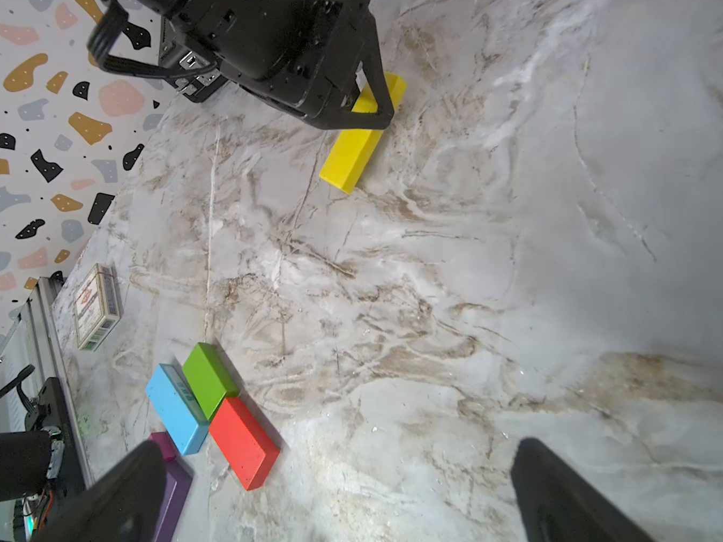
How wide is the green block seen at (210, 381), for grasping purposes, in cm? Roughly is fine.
4
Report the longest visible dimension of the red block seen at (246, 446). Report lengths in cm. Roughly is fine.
6
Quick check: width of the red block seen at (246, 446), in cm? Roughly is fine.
4
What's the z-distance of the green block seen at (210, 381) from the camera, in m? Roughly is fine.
0.31
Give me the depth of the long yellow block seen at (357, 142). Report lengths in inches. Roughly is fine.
11
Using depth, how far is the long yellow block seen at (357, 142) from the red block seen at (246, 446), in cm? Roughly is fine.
23
